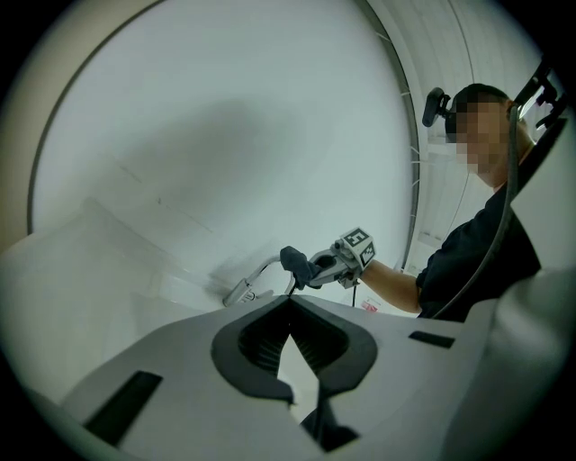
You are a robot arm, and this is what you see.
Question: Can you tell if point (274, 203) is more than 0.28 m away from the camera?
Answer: Yep

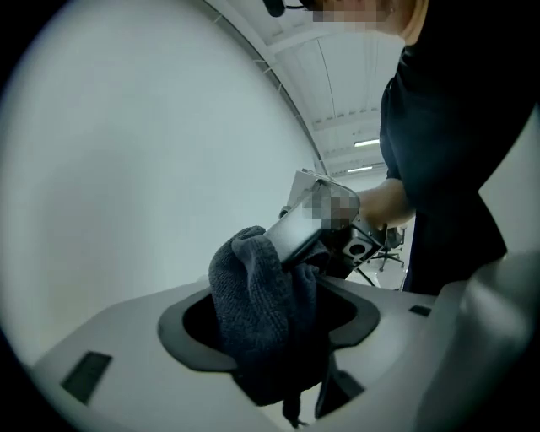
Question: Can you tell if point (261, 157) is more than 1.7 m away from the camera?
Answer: Nope

